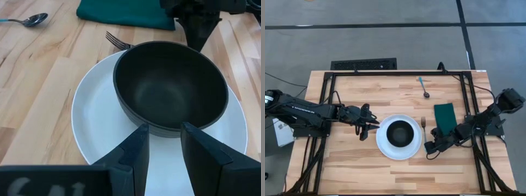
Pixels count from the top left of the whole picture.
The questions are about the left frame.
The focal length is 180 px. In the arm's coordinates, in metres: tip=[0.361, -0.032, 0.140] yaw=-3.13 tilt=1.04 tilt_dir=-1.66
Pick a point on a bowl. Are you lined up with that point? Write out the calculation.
Bowl: pixel (170, 87)
Spot straight below the gripper: (137, 186)
Offset right in the image ≈ 0.046 m
Offset up in the image ≈ 0.147 m
Image right, in the arm's axes = (cos(yaw), sin(yaw)) = (cos(-3.13), sin(-3.13)) = (-1.000, -0.012)
Image up, in the arm's axes = (-sin(yaw), cos(yaw)) = (0.012, -1.000)
Move = offset right · image right + offset up · image up = 0.046 · (-1.000, -0.012) + 0.147 · (0.012, -1.000) = (-0.044, -0.148) m
Goal = tip + move = (0.361, -0.032) + (-0.044, -0.148) = (0.317, -0.180) m
Distance to move = √((-0.044)² + (-0.148)²) = 0.154 m
Lined up (within 0.02 m)? 0.154 ≥ 0.02, so no
